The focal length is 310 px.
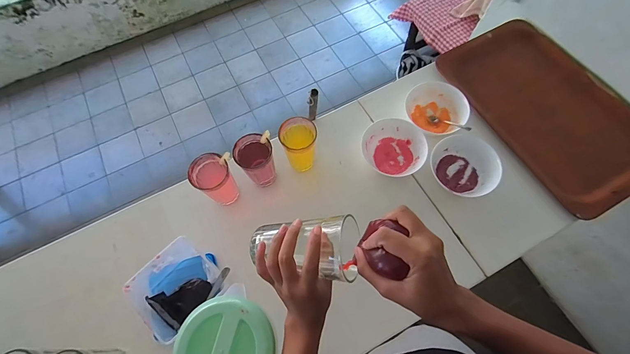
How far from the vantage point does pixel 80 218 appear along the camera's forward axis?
161.9 cm

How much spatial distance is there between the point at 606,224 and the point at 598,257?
0.159 meters

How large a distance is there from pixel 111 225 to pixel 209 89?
142.3cm

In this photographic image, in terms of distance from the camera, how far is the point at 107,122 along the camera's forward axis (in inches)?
73.30

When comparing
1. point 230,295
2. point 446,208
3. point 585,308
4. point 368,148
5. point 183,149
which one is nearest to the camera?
point 230,295

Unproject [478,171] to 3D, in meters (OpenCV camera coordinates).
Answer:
(0.381, -0.013, 0.719)

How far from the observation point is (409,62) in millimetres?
1607

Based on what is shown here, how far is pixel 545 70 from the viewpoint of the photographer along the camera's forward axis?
79.5 cm

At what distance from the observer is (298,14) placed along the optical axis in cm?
221.8

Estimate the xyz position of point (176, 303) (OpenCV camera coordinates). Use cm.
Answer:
(-25.7, 23.4, 56.8)

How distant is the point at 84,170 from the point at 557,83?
7.005ft

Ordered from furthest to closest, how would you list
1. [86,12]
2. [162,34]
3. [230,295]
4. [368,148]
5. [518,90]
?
[162,34], [86,12], [518,90], [368,148], [230,295]

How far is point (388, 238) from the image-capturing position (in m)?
0.301

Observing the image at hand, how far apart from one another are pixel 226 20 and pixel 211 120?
0.888 m

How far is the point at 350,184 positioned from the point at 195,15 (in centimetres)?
217.2

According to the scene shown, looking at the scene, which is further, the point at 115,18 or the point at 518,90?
the point at 115,18

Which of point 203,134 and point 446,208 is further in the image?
point 203,134

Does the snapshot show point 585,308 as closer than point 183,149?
Yes

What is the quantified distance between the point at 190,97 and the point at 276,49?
0.652 meters

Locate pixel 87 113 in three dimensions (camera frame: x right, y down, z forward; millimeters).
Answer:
(-1414, -395, 1908)

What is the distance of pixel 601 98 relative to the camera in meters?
0.764

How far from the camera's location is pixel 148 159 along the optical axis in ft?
5.686

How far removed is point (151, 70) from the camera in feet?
6.589
